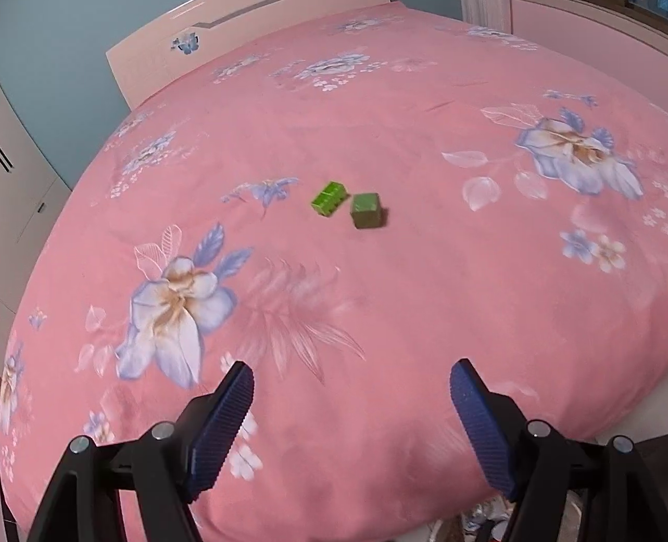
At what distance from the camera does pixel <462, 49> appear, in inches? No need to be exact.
27

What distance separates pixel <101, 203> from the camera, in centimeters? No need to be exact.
71

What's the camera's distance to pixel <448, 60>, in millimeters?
640

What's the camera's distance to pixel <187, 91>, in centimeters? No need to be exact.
122

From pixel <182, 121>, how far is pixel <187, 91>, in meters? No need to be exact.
0.52

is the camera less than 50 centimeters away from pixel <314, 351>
yes

